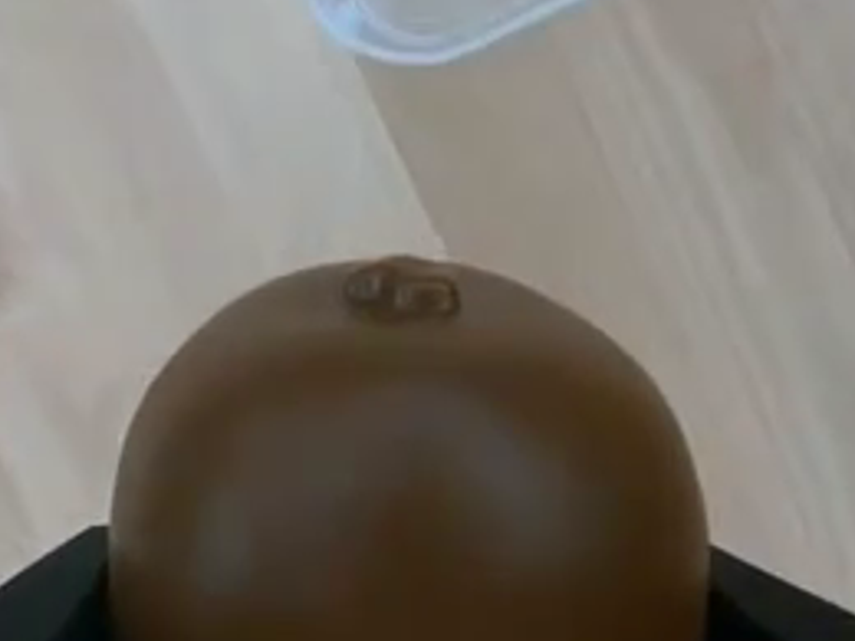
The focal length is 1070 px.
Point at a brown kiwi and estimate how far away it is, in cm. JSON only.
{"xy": [406, 576], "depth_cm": 7.6}
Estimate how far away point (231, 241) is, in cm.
28.9
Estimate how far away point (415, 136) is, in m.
0.28
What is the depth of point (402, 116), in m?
0.28
